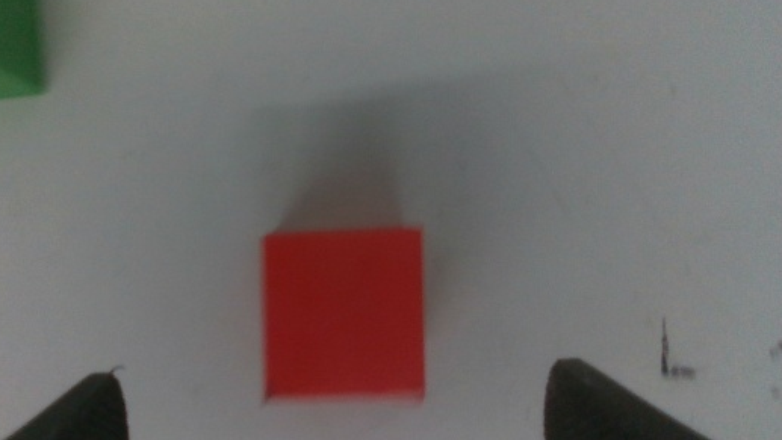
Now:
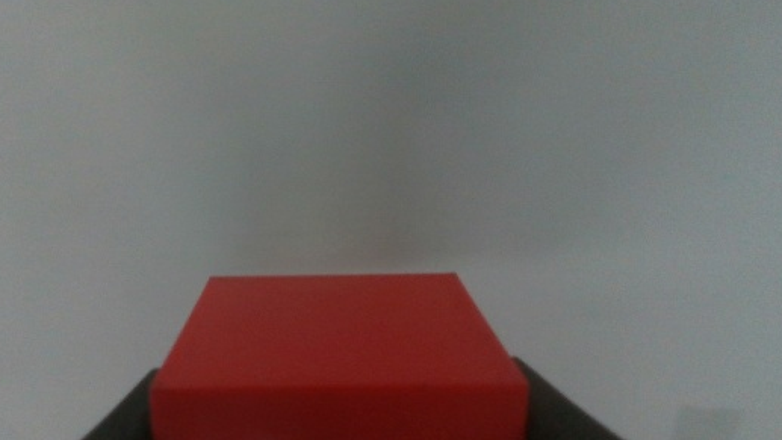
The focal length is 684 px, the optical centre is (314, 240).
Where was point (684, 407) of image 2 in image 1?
[747, 312]
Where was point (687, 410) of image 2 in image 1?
[750, 315]
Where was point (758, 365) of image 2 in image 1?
out of view
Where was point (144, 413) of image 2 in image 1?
on the gripper
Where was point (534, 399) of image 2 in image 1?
on the gripper
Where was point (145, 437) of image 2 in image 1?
on the gripper
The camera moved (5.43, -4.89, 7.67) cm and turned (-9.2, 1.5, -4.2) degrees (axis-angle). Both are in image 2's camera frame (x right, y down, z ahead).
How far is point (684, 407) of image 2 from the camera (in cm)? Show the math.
Match in image 1: (747, 312)
Lens distortion: small
Without the rotation = (747, 312) rotated by (9.2, -1.5, 4.2) degrees = (717, 232)
Shift in y = 232 - 407 = -175 px
Pixels from centre = 232 - 240 = -8 px
Depth = (focal length × move down - pixels from centre × move ahead) / shift = (684 × (-4.89) - (-8) × 7.67) / (-175) = (-3344.76 - (-61.36)) / (-175) = -3283.4 / (-175) = 18.8 cm
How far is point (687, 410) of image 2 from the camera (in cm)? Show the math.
Match in image 1: (750, 315)
Lens distortion: small
Without the rotation = (750, 315) rotated by (9.2, -1.5, 4.2) degrees = (719, 235)
Shift in y = 235 - 410 = -175 px
Pixels from centre = 235 - 240 = -5 px
Depth = (focal length × move down - pixels from centre × move ahead) / shift = (684 × (-4.89) - (-5) × 7.67) / (-175) = (-3344.76 - (-38.35)) / (-175) = -3306.41 / (-175) = 18.9 cm
